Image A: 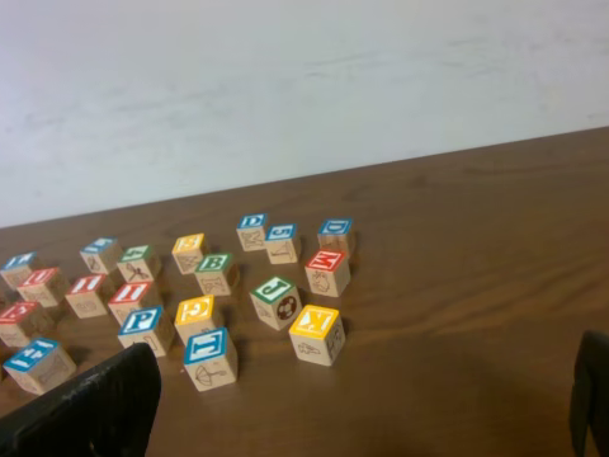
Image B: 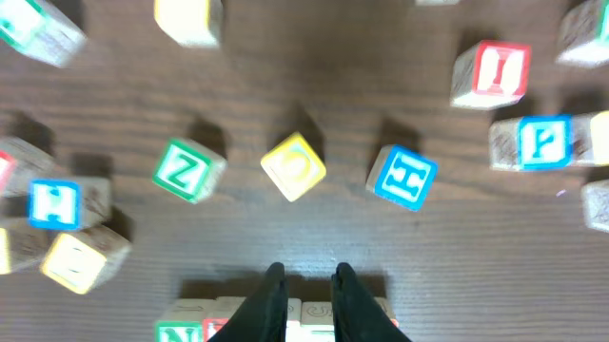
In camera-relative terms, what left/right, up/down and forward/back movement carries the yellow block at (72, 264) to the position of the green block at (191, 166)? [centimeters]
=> right by 7.7, then up by 6.1, then back by 0.5
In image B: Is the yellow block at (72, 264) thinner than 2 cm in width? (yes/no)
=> no
